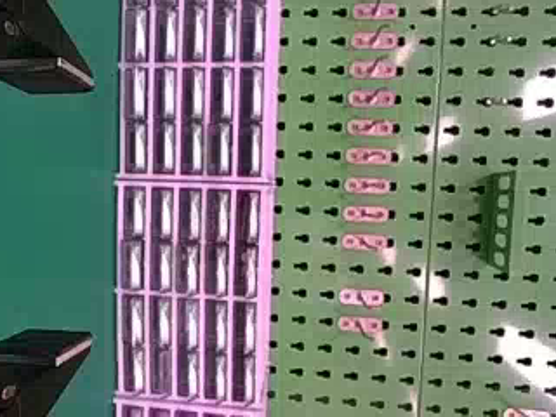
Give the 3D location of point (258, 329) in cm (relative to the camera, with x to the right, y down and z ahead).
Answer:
(-2.9, 17.4, 53.8)

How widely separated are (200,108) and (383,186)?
13.47 inches

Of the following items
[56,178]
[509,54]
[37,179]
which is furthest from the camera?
[509,54]

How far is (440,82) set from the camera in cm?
65.4

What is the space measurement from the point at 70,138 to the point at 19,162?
8.8cm

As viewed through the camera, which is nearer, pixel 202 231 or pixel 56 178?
pixel 56 178

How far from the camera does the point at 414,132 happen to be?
0.66 meters

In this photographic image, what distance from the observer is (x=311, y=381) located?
2.274ft

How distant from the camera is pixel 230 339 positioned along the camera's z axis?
21.24 inches

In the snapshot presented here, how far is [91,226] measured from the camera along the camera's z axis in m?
0.49

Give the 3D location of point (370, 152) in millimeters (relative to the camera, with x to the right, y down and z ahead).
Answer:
(163, -99, 667)

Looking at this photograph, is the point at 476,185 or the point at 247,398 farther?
the point at 476,185

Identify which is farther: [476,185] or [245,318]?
[476,185]

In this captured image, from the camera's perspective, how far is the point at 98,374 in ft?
1.70

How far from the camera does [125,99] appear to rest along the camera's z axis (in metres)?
0.54

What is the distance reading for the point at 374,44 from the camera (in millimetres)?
657

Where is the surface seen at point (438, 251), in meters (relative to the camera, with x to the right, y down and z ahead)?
(0.282, 0.075, 0.666)

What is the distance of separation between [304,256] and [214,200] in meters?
0.22

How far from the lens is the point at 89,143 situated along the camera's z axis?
479 millimetres

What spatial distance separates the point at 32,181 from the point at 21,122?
0.06 m

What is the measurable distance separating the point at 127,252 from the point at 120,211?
62mm

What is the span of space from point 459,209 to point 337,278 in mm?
244

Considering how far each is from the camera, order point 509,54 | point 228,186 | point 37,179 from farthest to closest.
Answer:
point 509,54 > point 228,186 > point 37,179
